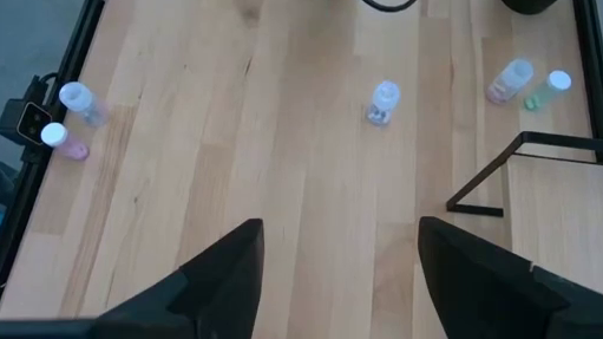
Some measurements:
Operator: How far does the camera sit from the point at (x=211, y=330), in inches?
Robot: 2.5 inches
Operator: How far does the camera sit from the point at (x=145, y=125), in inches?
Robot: 20.1 inches
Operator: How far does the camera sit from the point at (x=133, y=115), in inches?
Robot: 20.2 inches
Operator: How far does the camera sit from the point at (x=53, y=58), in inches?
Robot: 58.6 inches
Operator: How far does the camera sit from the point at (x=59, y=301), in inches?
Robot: 17.1 inches
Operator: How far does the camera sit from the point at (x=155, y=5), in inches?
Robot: 22.7 inches
